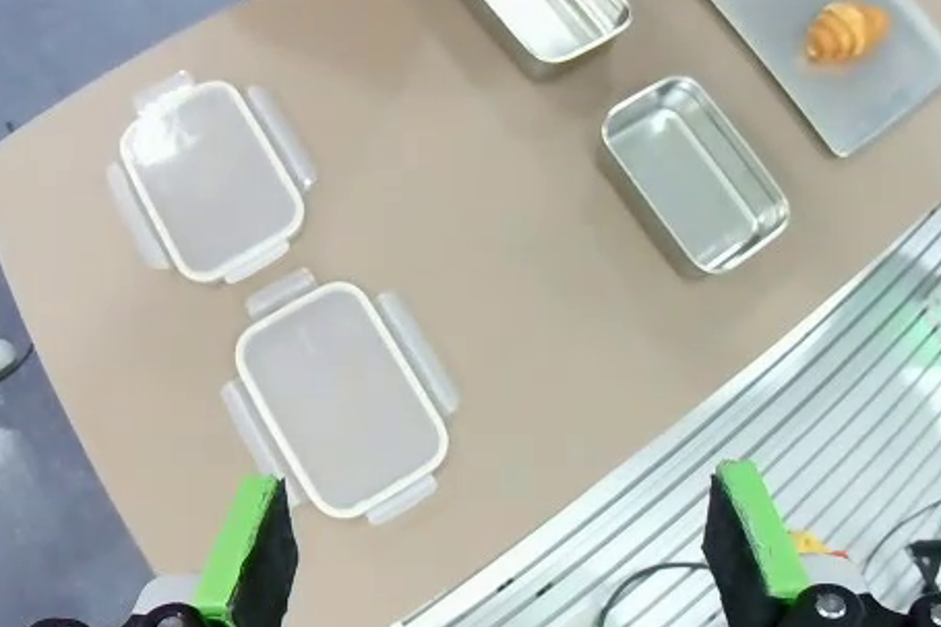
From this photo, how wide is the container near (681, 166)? about 19.1 cm
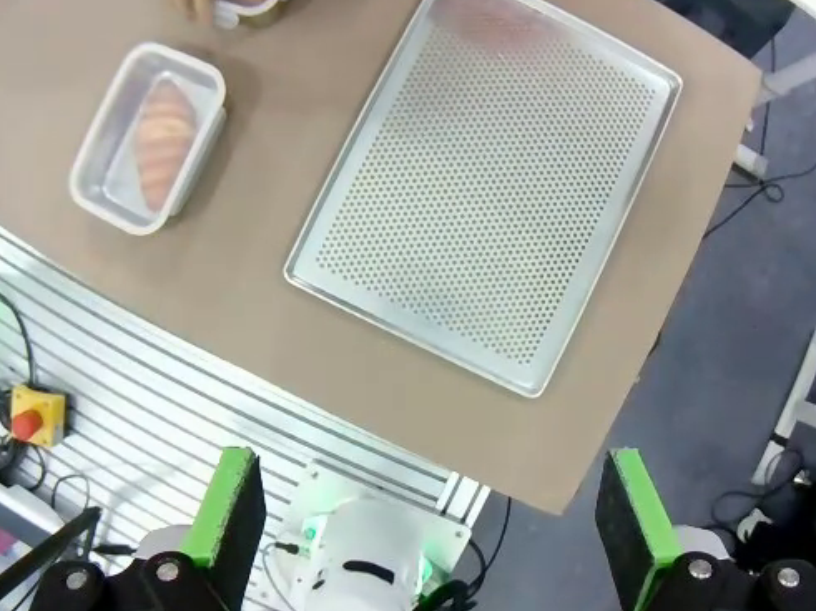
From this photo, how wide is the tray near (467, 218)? about 30.9 cm
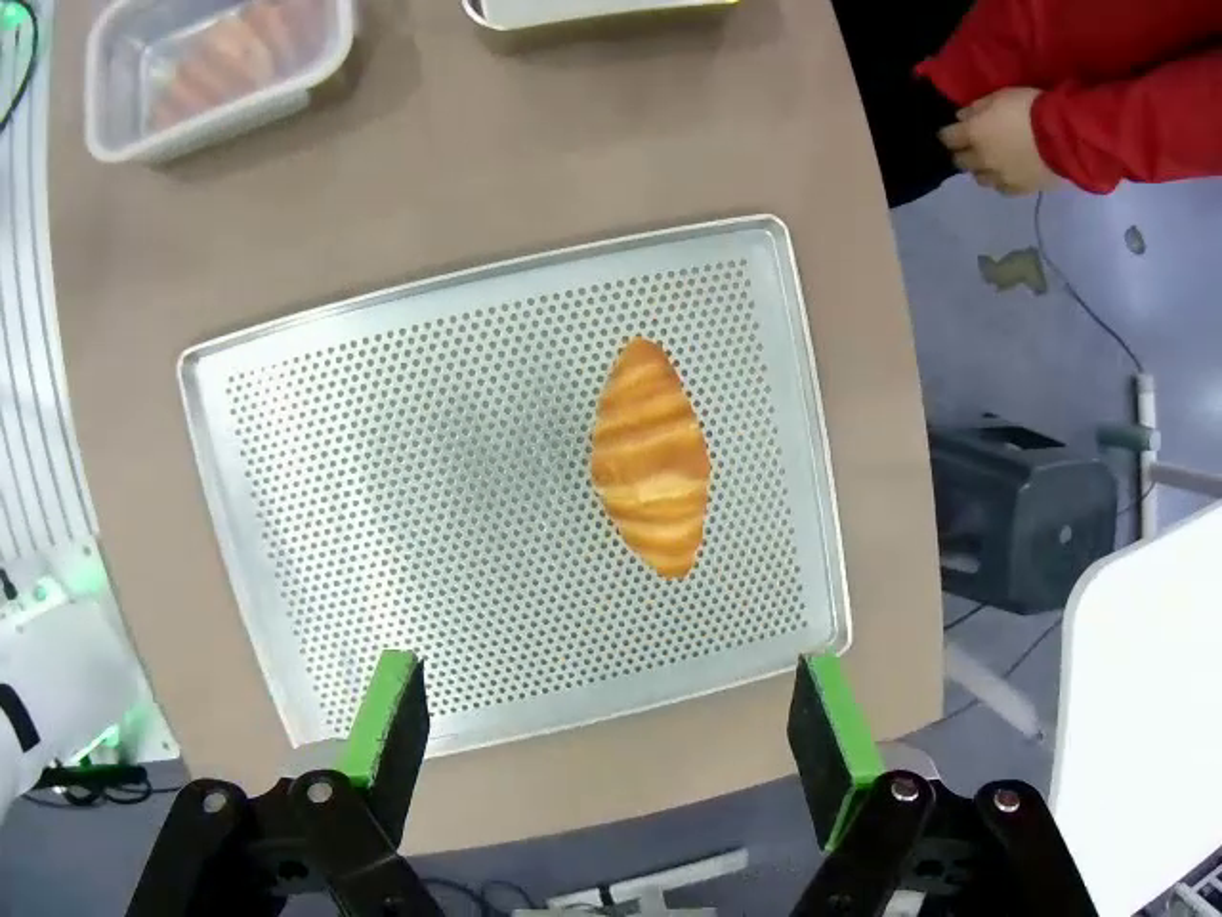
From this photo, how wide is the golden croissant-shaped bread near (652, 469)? about 6.7 cm
